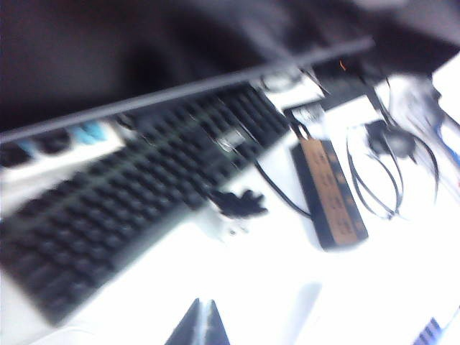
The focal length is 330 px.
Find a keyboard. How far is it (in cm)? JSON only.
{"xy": [75, 235], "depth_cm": 35.9}
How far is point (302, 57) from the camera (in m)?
0.48
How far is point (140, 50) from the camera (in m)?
0.28
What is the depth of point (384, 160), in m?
0.66
